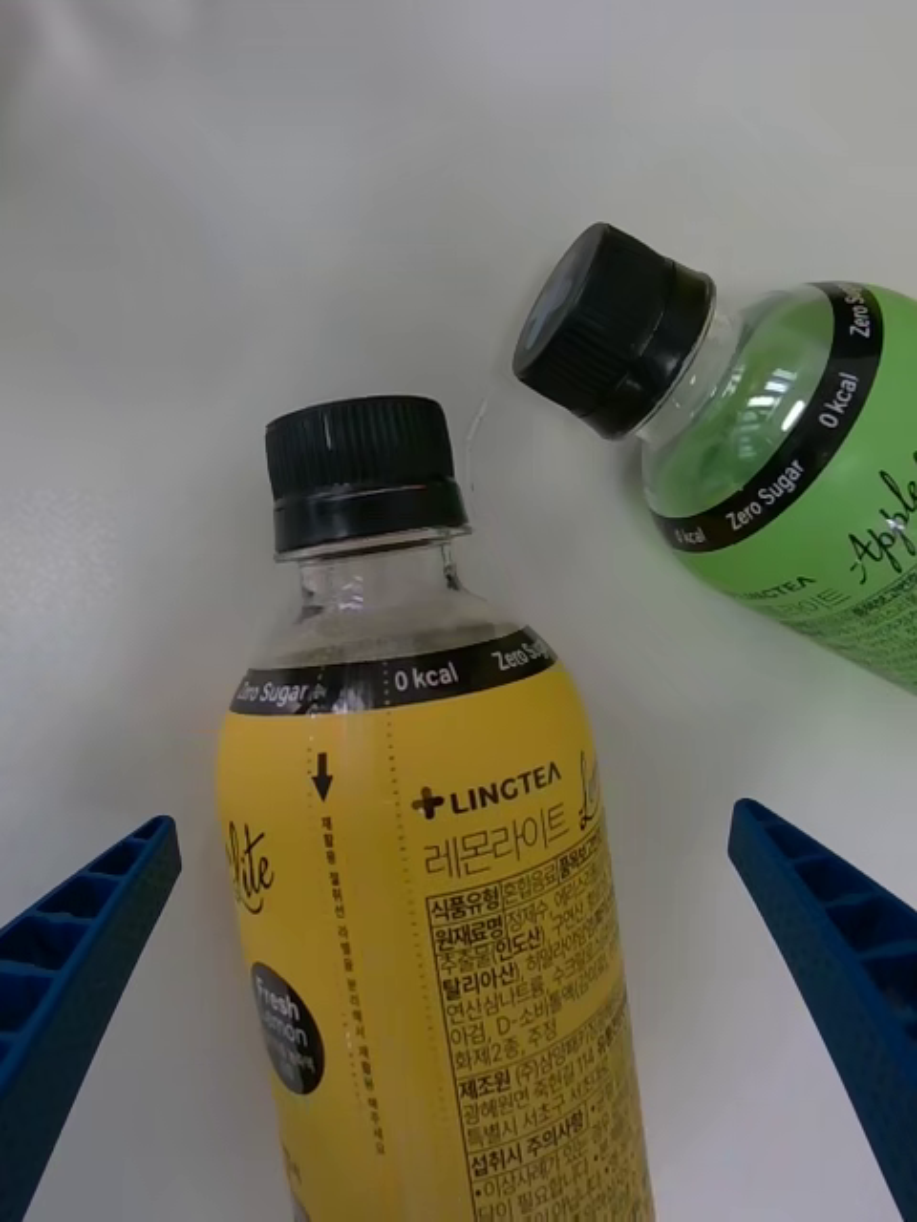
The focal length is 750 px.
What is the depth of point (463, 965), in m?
0.100
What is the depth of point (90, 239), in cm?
14.0
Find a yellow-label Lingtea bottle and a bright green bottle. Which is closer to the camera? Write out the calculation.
Yellow-label Lingtea bottle: pixel (432, 917), depth: about 9.9 cm
Bright green bottle: pixel (801, 497), depth: about 12.4 cm
Depths: 9.9 < 12.4
Answer: yellow-label Lingtea bottle
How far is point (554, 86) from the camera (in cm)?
16.4
